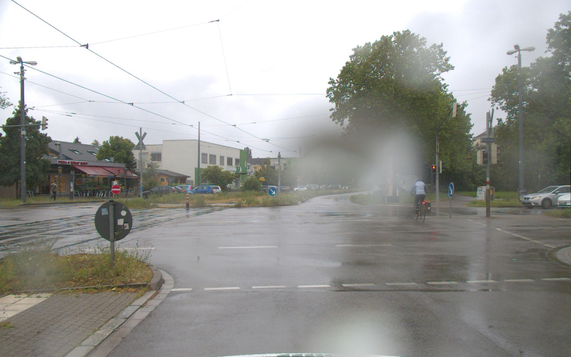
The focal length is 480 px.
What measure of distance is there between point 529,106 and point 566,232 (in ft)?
91.7

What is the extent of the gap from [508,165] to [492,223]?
50136 millimetres

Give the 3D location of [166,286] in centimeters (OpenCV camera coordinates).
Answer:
(-184, 156, 714)

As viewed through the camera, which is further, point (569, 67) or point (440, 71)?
point (440, 71)

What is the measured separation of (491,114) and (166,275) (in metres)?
17.4

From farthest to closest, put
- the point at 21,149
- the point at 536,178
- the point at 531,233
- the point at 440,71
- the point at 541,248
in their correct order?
the point at 536,178 > the point at 440,71 > the point at 21,149 > the point at 531,233 > the point at 541,248

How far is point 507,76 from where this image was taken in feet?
131

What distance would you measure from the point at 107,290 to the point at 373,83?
145 ft

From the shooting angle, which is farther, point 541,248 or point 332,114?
point 332,114

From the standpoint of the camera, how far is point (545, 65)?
36.6m

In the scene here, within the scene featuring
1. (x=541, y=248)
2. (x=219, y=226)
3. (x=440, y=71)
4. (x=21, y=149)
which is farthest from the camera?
(x=440, y=71)

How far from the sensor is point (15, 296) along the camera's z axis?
248 inches

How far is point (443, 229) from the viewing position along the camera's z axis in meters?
15.7

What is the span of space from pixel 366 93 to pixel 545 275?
44.3 m

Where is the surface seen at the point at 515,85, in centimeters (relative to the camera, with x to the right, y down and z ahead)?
(1730, -657, 3687)

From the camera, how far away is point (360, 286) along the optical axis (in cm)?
721

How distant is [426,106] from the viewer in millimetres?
45775

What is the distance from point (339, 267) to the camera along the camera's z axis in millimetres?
8748

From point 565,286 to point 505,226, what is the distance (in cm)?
959

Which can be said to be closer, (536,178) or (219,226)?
(219,226)

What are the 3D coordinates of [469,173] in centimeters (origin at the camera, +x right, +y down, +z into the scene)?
(2774, -26, 7420)

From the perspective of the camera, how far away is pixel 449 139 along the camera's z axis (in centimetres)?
4973

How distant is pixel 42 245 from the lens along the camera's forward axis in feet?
25.1
